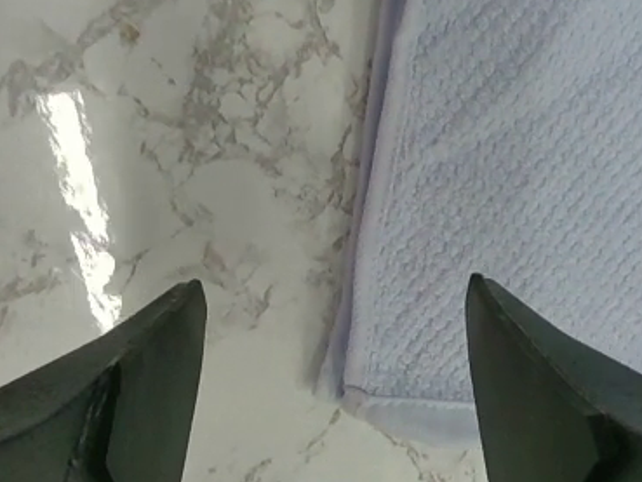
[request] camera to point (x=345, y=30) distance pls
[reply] 0.185 m
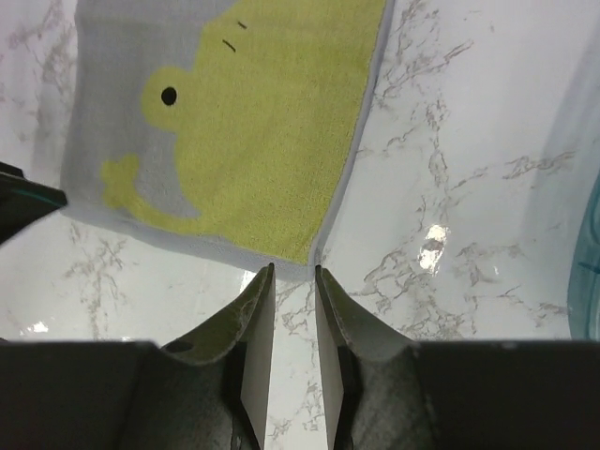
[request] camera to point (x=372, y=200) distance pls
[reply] 0.255 m
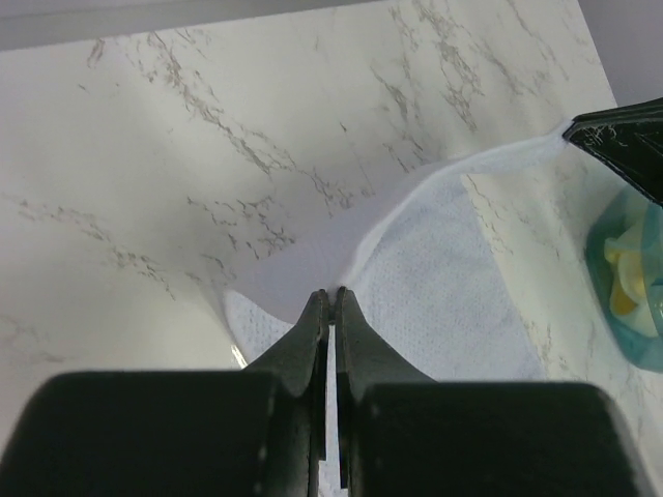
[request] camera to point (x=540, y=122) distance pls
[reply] 0.467 m
